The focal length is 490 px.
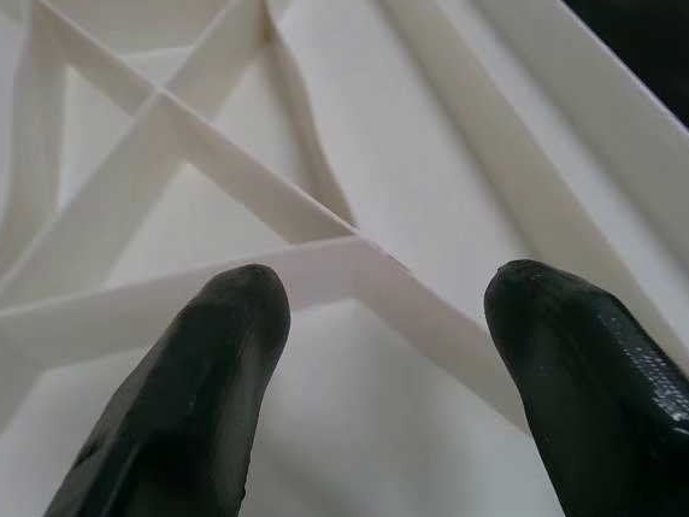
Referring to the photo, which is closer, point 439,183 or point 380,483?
point 380,483

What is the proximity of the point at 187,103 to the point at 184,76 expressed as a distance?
1.0 centimetres

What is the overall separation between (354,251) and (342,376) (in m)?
0.03

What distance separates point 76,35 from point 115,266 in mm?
83

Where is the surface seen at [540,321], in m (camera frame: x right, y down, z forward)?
(0.031, 0.010, 0.078)

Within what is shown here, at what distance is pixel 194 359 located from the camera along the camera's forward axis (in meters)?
0.07

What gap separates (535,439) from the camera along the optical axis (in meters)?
0.08

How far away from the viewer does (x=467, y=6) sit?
0.20 metres

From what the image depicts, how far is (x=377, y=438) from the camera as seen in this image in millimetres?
121

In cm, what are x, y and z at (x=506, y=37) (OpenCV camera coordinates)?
(6.4, -8.8, 19.1)

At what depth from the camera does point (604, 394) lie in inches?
2.45

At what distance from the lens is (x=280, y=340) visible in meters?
0.10

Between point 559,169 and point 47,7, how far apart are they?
0.18 m

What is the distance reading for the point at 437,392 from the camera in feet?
0.42

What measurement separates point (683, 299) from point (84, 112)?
0.20 metres

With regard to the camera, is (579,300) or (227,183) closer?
(579,300)

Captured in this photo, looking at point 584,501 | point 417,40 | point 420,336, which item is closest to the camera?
point 584,501

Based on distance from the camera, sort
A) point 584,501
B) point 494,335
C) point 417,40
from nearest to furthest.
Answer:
1. point 584,501
2. point 494,335
3. point 417,40

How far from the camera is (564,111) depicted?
0.560 feet

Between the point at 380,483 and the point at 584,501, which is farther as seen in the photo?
the point at 380,483

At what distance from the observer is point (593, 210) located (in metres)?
0.14

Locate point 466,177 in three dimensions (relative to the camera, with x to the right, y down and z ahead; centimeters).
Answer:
(4.2, -2.8, 16.8)

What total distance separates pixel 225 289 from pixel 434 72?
0.487ft
